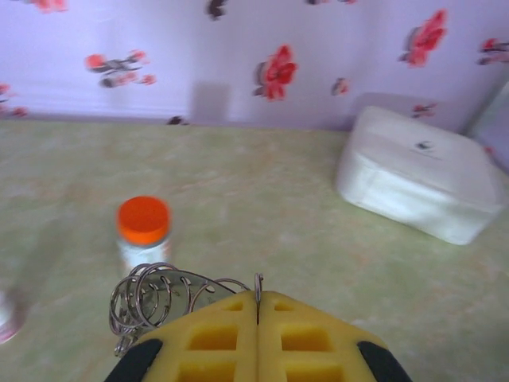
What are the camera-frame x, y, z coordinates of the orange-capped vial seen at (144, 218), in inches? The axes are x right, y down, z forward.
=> (-4.3, 1.1, 12.2)
